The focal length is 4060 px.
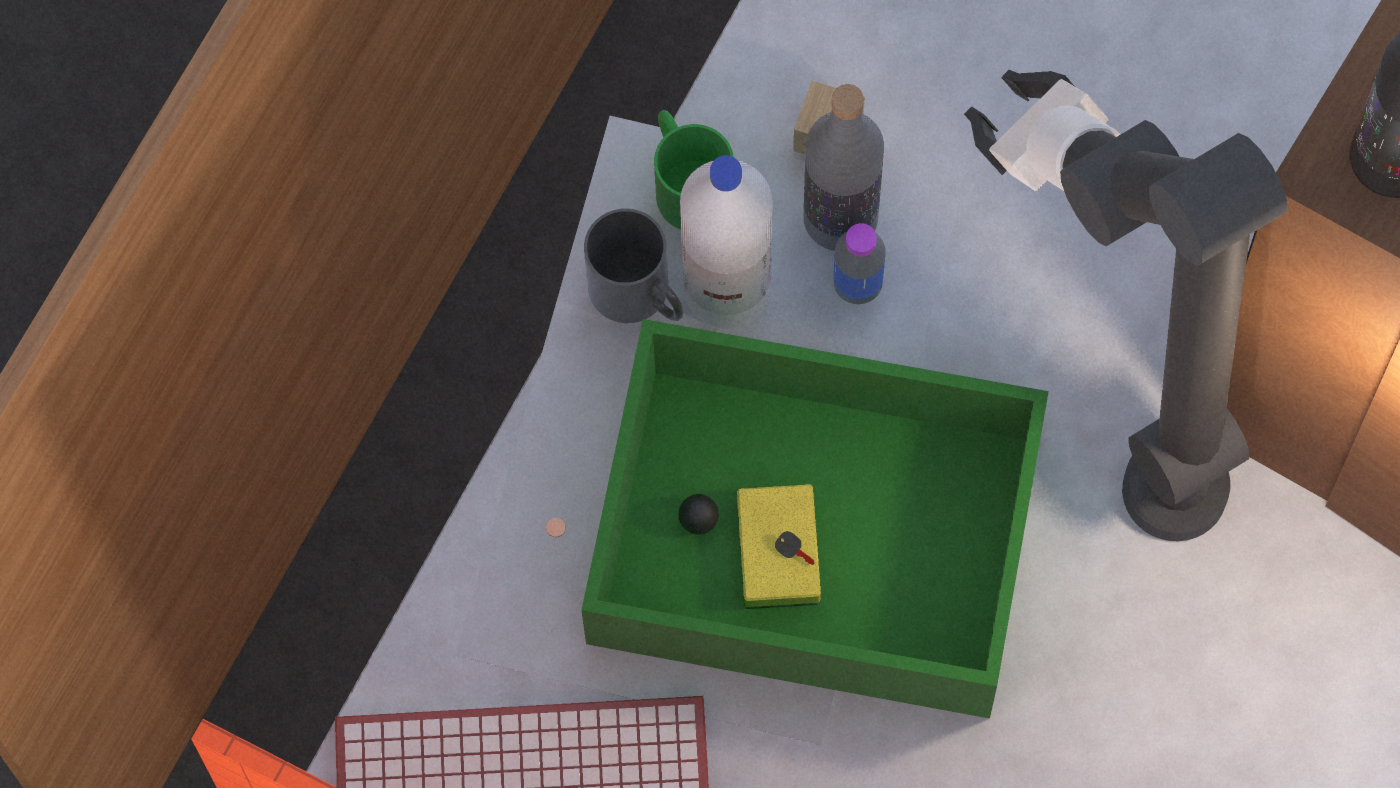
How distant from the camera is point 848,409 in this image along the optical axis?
4.038 metres

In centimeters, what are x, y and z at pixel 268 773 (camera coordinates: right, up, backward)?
(-37.0, -32.6, -348.1)

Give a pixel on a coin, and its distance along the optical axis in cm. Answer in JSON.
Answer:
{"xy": [555, 527], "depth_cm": 400.2}

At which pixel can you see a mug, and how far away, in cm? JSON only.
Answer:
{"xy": [629, 267], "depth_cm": 408.9}

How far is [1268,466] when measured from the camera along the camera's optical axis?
4.013 meters

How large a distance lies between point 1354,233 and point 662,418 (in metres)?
0.866

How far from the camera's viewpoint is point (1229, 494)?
4008mm

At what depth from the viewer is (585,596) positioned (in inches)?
151.78

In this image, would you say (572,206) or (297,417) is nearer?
(297,417)

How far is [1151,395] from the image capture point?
13.265 ft

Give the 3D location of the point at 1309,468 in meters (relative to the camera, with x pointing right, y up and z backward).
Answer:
(0.595, -0.073, -3.955)

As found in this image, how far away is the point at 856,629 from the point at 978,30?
65.5 cm

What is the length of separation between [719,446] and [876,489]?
16.2cm

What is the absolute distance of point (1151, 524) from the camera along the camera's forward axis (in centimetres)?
396.6

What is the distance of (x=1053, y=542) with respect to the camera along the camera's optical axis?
3.994m

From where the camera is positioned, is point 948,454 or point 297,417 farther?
point 297,417

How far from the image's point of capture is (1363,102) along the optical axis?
346.3 centimetres

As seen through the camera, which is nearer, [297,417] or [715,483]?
[715,483]

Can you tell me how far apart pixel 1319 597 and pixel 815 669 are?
19.97 inches
